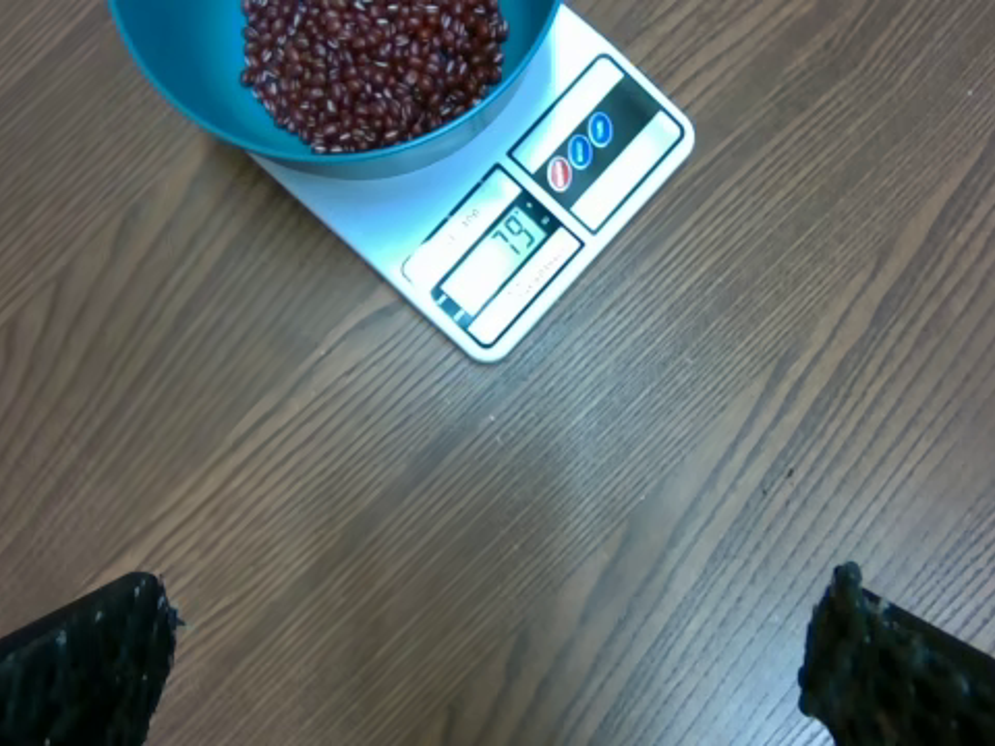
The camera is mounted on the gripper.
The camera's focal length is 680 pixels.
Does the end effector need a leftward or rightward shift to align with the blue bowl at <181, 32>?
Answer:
left
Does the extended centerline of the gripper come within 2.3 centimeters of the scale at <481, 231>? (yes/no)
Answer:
yes
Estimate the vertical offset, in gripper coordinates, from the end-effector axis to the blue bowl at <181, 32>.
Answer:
up by 7.8 centimeters
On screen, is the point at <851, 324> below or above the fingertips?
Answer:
above
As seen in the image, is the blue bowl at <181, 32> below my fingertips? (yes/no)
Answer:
no
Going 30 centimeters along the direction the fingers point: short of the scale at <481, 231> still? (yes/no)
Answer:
no
